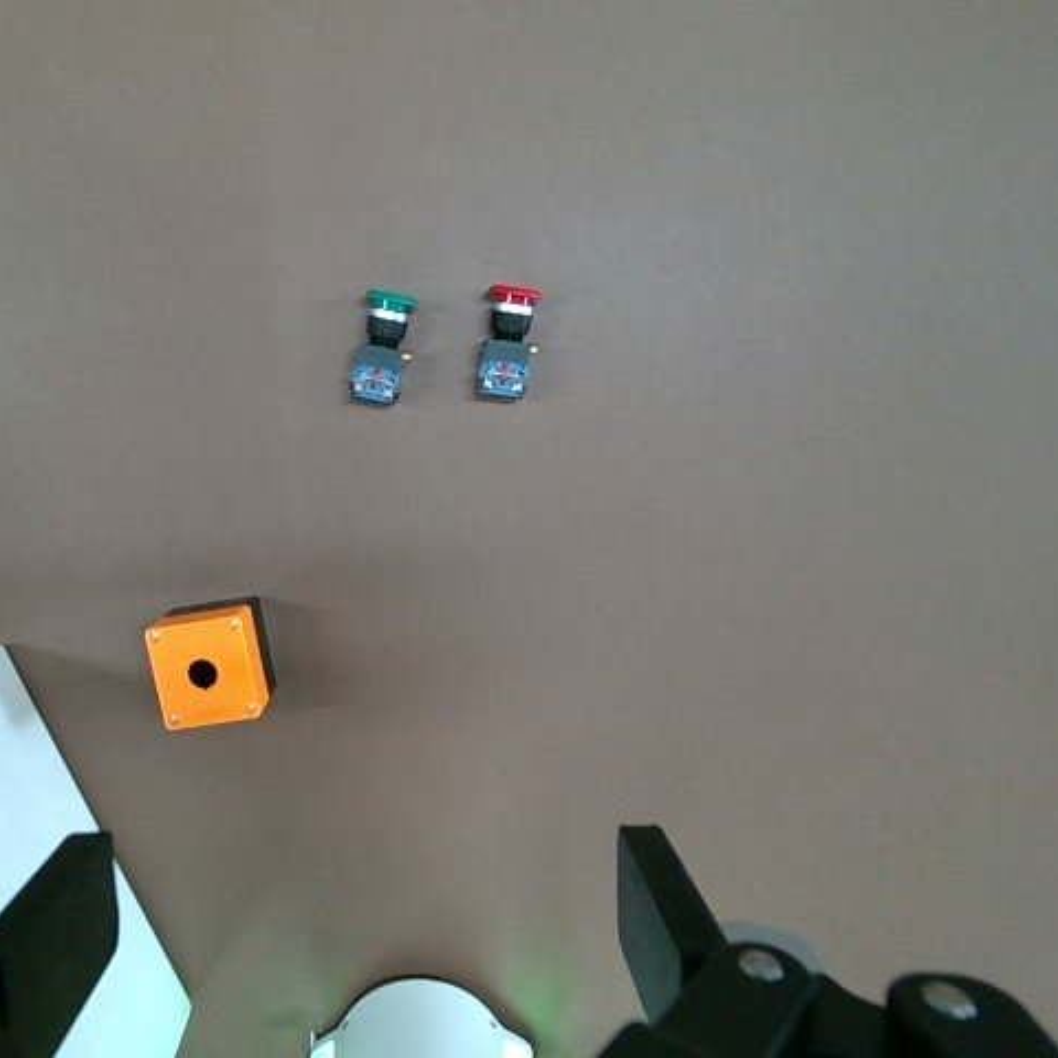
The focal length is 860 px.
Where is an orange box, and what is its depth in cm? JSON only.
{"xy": [210, 660], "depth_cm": 61.2}
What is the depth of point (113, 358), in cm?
64.1
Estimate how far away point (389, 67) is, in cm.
60.1
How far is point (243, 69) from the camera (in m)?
0.604
